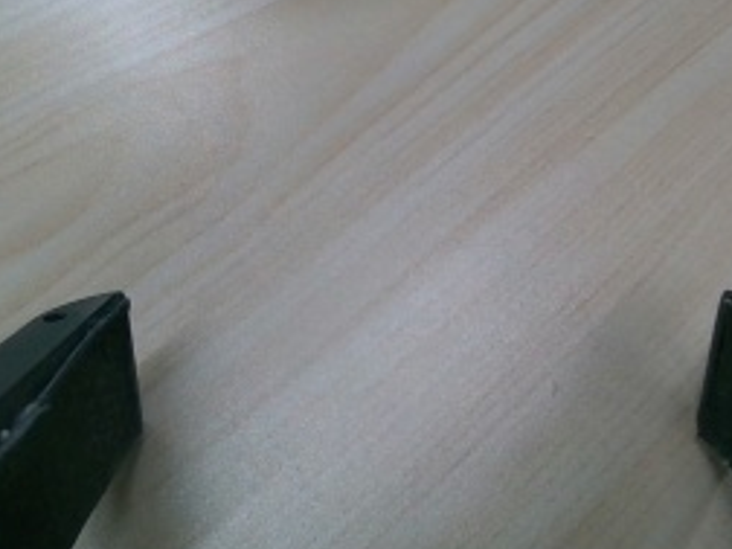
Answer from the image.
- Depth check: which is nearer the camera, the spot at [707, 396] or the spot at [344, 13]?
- The spot at [707, 396]
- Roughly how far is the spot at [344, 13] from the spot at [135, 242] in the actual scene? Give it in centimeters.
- 7.1 cm
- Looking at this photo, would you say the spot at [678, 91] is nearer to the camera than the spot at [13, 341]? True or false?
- False
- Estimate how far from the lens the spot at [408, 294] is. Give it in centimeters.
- 11.1 cm
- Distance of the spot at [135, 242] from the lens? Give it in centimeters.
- 11.6 cm
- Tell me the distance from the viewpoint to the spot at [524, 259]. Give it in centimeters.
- 11.4 cm
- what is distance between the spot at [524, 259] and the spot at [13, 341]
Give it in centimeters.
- 8.2 cm
